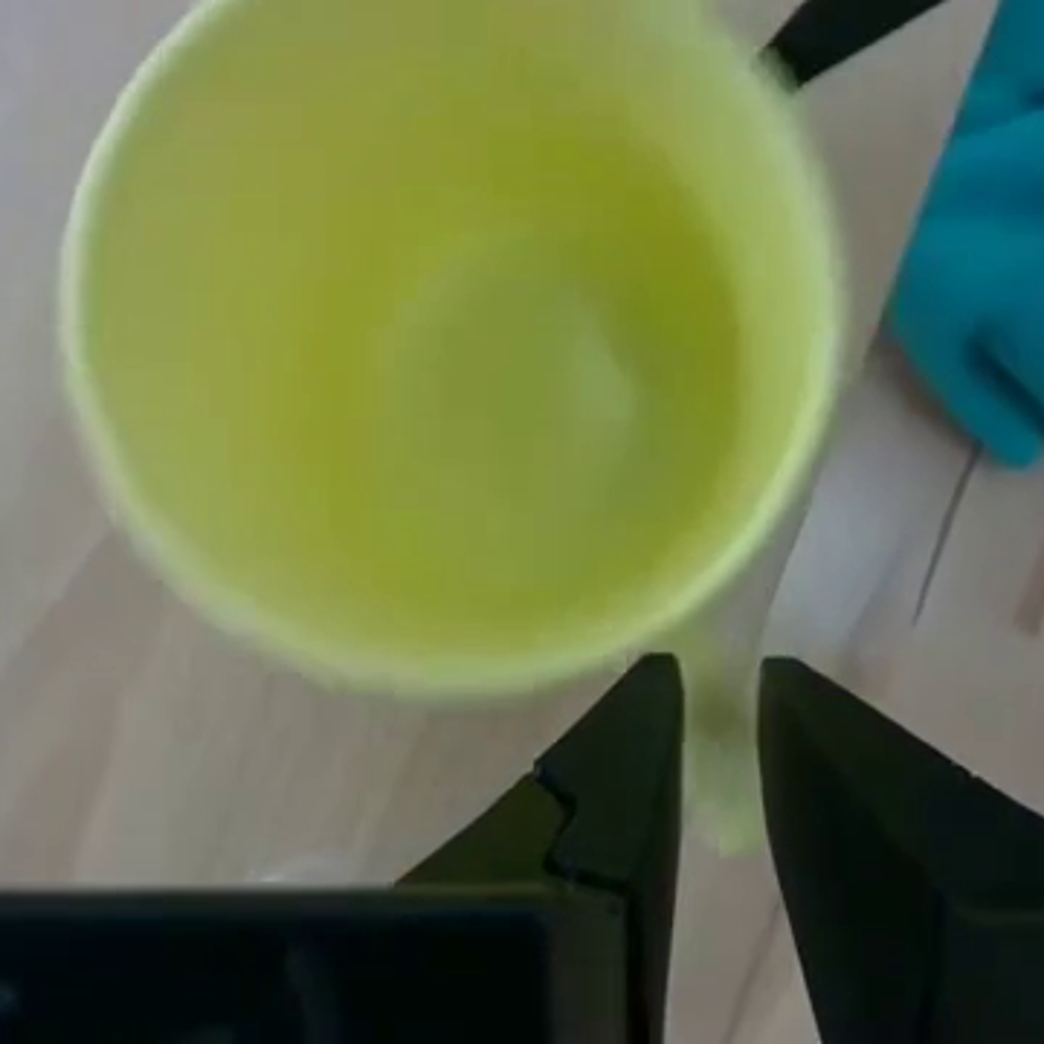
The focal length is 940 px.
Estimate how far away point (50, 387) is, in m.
0.194
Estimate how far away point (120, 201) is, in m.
0.106
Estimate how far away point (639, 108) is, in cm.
12.7
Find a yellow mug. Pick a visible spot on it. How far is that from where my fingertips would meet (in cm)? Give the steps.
Where the fingertips would meet: at (721, 695), depth ≈ 11.0 cm
Yellow mug: at (456, 294), depth ≈ 16.3 cm
Forward = object depth - fingertip depth = 16.3 - 11.0 = 5.3 cm
Right of the fingertips ≈ -4.1 cm
Down from the fingertips ≈ -6.0 cm
Straight-line distance = √(forward² + right² + down²) = √(5.3² + (-4.1)² + (-6.0)²) = 9.0 cm
